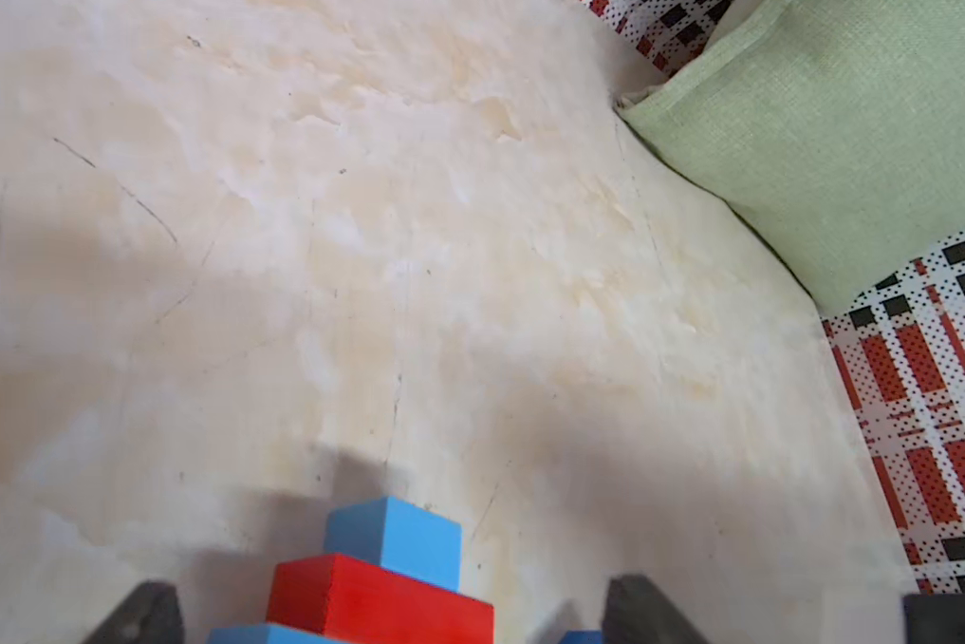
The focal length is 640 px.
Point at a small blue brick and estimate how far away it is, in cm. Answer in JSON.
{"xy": [390, 534], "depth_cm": 19.0}
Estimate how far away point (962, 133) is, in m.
0.499
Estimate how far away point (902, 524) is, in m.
0.648
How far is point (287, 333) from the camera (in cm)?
22.9
